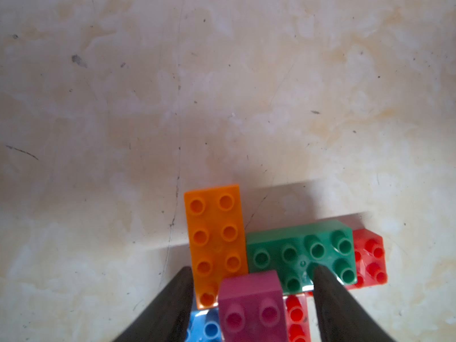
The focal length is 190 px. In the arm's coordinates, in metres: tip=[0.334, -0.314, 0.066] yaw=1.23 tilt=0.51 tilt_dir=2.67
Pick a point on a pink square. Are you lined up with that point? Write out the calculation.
Pink square: pixel (251, 307)
Where the gripper would land: (251, 277)
Error right in the image ≈ -0.001 m
Error up in the image ≈ -0.010 m
Image right, in the arm's axes = (cos(yaw), sin(yaw)) = (cos(1.23), sin(1.23)) = (0.334, 0.942)
Image up, in the arm's axes = (-sin(yaw), cos(yaw)) = (-0.942, 0.334)
Move = error right × image right + error up × image up = -0.001 × (0.334, 0.942) + (-0.010) × (-0.942, 0.334) = (0.009, -0.004) m
Goal = tip + move = (0.334, -0.314) + (0.009, -0.004) = (0.343, -0.318) m
Distance to move = √(0.009² + (-0.004)²) = 0.010 m
Lined up (within 0.02 m)? 0.010 < 0.02, so yes
